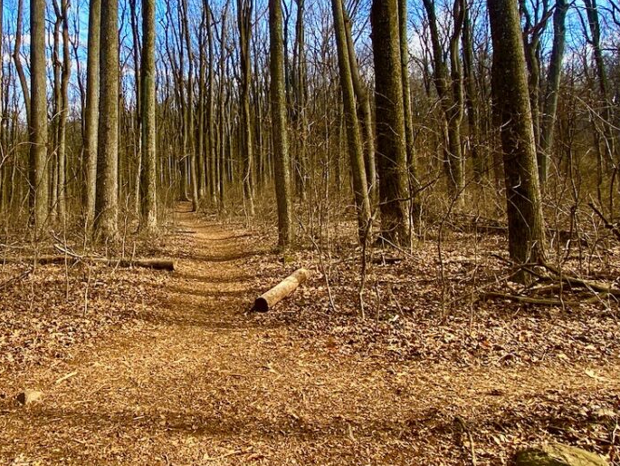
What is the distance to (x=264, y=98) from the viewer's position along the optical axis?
1144 inches

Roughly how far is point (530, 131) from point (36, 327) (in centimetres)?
610

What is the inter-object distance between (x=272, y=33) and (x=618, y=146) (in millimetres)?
6002

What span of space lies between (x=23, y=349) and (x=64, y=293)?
205 cm

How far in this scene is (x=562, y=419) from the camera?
3540mm

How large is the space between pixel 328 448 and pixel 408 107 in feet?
32.0

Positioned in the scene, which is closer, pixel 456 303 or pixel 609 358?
pixel 609 358

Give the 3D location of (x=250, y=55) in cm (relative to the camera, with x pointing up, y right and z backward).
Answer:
(745, -253, -2056)

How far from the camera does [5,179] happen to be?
1046 centimetres

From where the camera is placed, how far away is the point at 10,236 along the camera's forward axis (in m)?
9.45

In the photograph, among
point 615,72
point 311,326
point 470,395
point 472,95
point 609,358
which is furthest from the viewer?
point 615,72

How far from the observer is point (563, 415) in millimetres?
3586

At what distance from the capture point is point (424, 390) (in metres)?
4.14

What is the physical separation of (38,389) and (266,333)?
96.6 inches

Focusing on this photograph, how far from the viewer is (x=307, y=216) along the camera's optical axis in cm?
895

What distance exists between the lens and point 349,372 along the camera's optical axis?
4.58 m

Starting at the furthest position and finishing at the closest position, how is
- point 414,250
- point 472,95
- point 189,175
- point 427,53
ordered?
1. point 189,175
2. point 427,53
3. point 472,95
4. point 414,250

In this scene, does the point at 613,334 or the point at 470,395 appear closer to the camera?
the point at 470,395

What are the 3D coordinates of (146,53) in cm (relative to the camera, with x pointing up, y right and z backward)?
(463, -421, -1217)

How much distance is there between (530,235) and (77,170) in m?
14.9

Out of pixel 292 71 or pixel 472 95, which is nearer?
pixel 472 95

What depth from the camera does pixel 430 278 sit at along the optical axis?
24.2 feet

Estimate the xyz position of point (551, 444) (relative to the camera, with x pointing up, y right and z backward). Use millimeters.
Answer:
(-1014, 1148, -2918)
